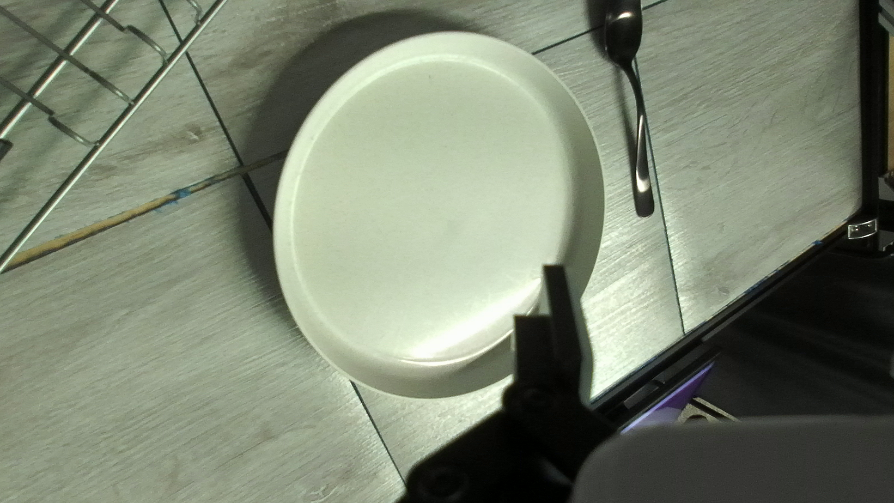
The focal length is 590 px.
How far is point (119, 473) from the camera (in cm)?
35.2
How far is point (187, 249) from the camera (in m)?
0.340
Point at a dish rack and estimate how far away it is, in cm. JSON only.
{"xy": [172, 54], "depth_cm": 29.6}
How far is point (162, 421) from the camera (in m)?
0.357
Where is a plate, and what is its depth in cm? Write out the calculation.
Pixel: (441, 191)
Endpoints: (316, 348), (555, 76)
Apparent size = √((555 - 316)² + (348 - 76)²) = 362 px
True size ≈ 25.0 cm
Distance = focal length · true size / apparent size = 590 · 25.0 / 362 = 40.7 cm
